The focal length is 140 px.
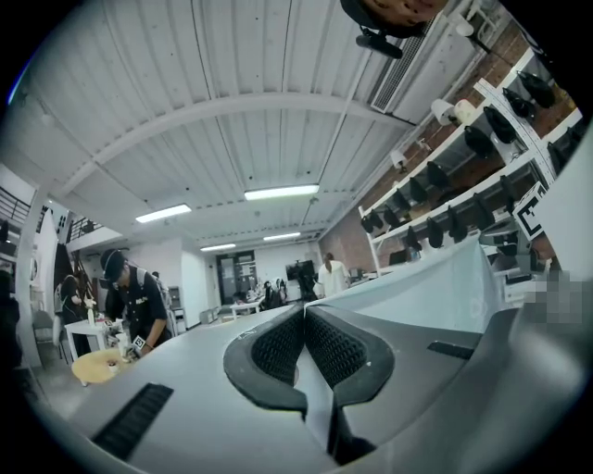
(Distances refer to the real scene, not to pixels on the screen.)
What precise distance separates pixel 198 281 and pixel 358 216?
207.48 inches

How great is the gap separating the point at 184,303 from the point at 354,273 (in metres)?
4.583

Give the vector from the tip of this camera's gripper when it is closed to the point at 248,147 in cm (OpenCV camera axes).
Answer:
(-69.4, -123.2, 152.0)

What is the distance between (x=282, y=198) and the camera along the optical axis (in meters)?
2.937

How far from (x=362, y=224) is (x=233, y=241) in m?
4.115

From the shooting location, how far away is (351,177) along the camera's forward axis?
268.8 cm

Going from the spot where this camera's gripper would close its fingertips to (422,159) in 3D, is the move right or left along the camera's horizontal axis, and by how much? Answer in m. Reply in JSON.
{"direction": "right", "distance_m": 1.590}

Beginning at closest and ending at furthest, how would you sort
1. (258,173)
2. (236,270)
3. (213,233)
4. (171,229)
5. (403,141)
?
(403,141)
(258,173)
(171,229)
(213,233)
(236,270)

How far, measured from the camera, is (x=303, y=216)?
420.1 centimetres

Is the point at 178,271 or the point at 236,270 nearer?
the point at 178,271

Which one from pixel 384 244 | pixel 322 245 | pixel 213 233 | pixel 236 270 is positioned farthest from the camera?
pixel 322 245

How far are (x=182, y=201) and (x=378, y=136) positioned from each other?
11.831ft

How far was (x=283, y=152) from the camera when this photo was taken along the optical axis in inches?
72.01

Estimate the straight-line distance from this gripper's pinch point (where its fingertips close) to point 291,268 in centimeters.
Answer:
497.1

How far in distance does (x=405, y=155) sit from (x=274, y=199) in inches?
98.01

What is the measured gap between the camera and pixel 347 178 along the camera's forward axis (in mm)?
2717

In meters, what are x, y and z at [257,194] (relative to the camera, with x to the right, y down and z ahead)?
(-0.669, -0.638, 2.077)

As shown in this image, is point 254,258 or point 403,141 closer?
point 403,141

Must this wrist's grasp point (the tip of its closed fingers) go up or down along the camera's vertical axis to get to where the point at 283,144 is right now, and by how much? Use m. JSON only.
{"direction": "up", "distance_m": 1.295}

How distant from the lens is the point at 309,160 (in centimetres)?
208.2

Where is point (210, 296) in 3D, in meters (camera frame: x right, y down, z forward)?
(-3.354, 2.284, 4.511)

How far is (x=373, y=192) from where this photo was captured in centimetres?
249.4

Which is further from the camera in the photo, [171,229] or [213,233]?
[213,233]

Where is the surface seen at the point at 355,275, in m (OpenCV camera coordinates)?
(1.273, 0.917, 3.074)

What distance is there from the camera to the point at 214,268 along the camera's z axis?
15.708ft

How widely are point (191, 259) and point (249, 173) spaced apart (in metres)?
3.727

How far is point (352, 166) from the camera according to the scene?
7.759 ft
